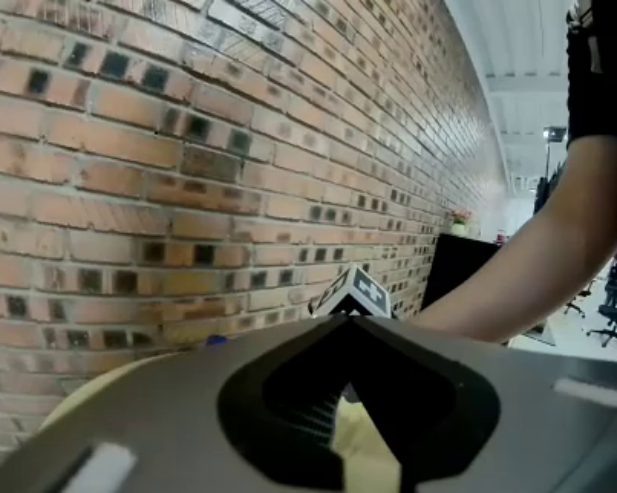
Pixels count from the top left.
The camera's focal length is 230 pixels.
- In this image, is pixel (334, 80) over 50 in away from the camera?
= No
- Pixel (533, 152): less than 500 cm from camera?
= Yes
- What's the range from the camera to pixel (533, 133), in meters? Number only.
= 2.364
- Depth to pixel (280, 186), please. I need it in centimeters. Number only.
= 54.5
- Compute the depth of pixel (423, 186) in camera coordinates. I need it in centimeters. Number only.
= 105.6
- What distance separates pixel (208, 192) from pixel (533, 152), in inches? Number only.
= 183.1
